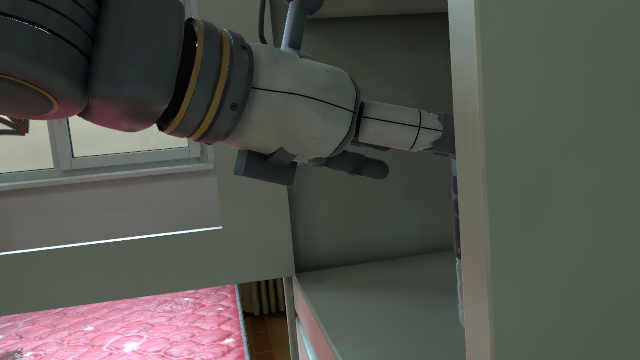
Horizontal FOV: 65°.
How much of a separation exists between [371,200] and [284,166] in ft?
1.042

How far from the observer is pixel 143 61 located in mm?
215

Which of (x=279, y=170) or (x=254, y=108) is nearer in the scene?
(x=254, y=108)

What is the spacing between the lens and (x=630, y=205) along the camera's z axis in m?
0.189

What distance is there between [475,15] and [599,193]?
0.080m

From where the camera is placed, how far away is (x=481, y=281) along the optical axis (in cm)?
18.4

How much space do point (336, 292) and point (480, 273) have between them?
327 mm

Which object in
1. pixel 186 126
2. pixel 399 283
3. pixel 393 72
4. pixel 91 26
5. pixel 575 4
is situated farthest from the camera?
pixel 393 72

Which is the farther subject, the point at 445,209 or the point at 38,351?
the point at 38,351

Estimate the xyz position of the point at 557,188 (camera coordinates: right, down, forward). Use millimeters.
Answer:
(85, 3, 181)

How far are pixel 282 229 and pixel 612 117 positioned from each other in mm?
396

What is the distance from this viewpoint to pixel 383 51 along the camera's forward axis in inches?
22.39

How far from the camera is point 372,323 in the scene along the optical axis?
41.9cm

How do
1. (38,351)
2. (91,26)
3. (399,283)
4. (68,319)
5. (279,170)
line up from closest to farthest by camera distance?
1. (91,26)
2. (279,170)
3. (399,283)
4. (38,351)
5. (68,319)

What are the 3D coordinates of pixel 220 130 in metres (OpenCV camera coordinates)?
(-0.048, -0.024, 0.246)

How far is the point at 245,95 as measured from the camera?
243 millimetres

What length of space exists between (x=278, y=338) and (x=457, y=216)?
2.509m

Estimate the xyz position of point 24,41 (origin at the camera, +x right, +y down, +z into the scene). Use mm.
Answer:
(-109, -51, 186)

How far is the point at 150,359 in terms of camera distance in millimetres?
1582

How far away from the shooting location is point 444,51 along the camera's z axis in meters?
0.584

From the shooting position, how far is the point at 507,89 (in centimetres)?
17.3

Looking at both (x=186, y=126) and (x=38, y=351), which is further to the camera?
(x=38, y=351)

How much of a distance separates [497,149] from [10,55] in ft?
0.579
